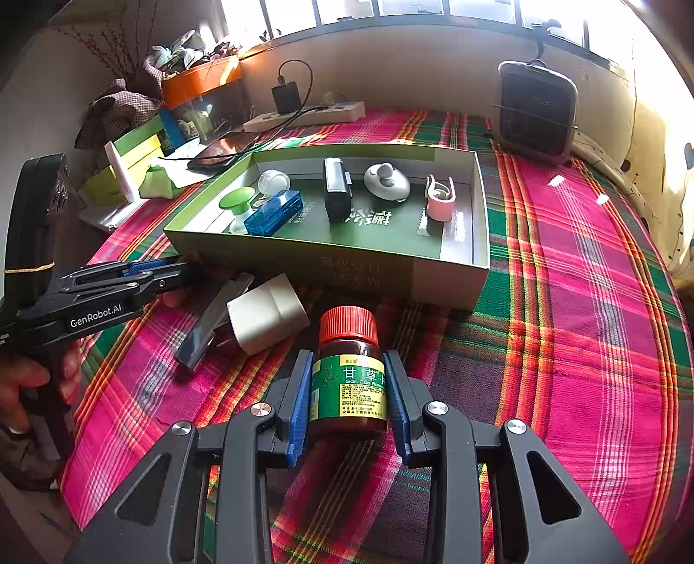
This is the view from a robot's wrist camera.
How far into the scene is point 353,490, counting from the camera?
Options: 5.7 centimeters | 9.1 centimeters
9.1 centimeters
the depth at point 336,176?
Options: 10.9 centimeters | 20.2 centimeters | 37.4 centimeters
20.2 centimeters
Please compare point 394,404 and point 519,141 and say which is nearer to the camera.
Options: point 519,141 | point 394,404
point 394,404
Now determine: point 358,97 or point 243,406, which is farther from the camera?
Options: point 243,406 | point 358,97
point 358,97
